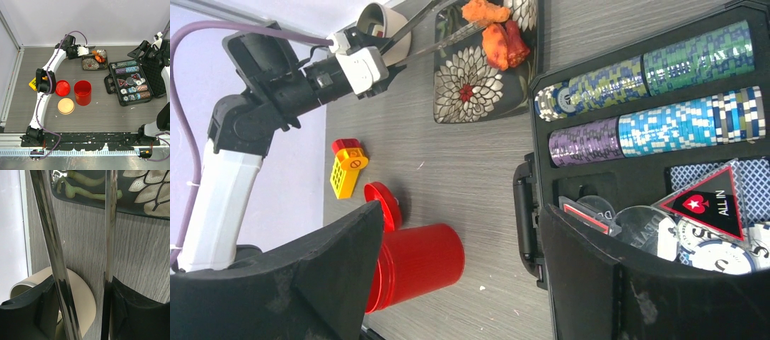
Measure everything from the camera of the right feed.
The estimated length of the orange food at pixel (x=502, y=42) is 6.2 centimetres.
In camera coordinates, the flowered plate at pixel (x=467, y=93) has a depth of 48.0 centimetres.
